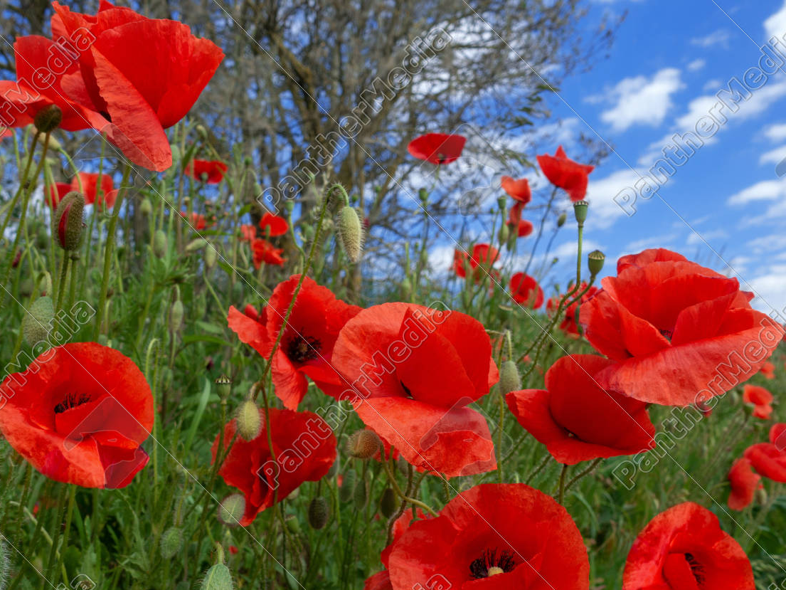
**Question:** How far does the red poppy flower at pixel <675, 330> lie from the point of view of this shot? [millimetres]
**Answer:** The red poppy flower at pixel <675, 330> sits about 218 millimetres away.

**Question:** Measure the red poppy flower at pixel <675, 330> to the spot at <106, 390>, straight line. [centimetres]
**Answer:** Around 18.8 centimetres.

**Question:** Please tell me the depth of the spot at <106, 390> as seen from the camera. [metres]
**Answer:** The camera is 0.216 metres from the spot at <106, 390>.

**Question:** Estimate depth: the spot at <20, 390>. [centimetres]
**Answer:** Around 20.9 centimetres.

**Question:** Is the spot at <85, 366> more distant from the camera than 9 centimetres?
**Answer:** yes

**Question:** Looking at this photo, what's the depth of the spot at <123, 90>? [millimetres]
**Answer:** 216 millimetres.

